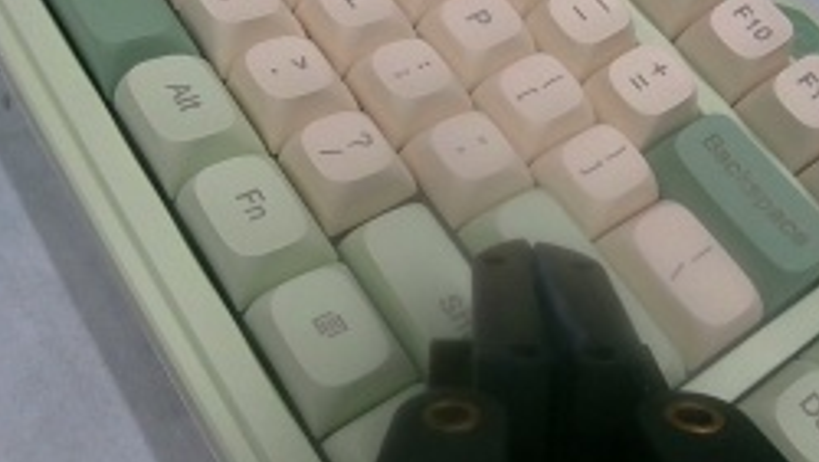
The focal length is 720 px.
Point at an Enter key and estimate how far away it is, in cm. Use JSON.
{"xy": [719, 175], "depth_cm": 12.5}
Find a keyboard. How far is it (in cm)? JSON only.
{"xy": [355, 83], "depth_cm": 12.8}
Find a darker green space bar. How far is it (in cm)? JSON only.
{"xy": [116, 14], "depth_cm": 12.2}
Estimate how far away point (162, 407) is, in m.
0.121
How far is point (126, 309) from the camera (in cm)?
12.7
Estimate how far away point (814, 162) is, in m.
0.137
